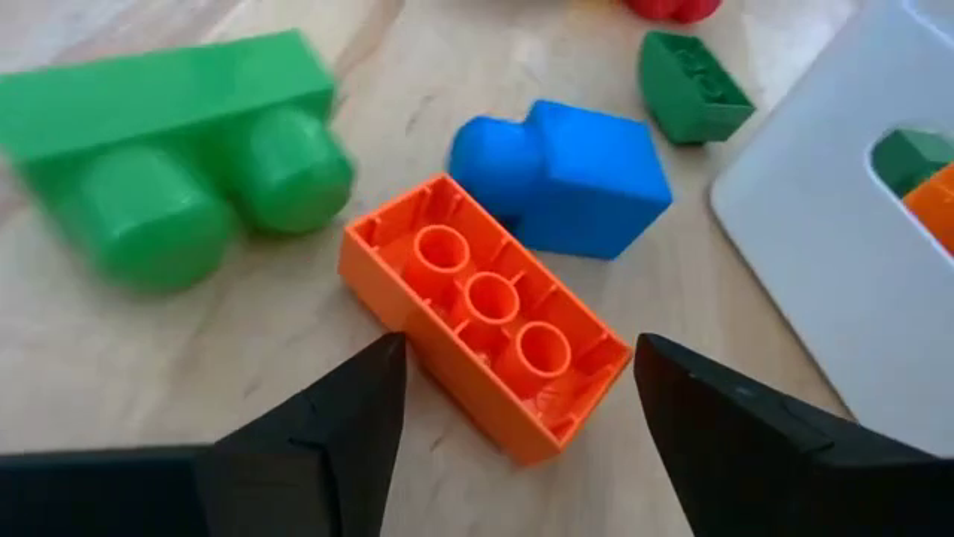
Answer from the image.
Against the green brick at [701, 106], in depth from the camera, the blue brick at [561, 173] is closer.
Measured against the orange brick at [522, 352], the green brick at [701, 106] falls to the right in the image.
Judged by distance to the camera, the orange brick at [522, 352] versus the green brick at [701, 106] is closer.
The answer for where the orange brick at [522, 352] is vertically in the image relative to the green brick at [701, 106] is down.
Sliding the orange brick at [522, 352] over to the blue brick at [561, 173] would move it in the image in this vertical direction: up.
